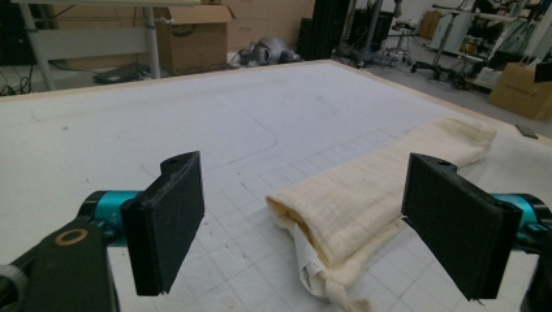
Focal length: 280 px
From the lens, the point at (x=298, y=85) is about 49cm away.
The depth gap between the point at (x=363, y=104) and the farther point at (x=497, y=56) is 261cm.
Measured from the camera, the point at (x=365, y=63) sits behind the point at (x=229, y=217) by 322cm.
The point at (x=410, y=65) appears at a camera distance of 349cm.
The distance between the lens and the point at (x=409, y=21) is 357cm.
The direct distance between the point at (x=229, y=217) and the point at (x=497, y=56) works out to 392cm.
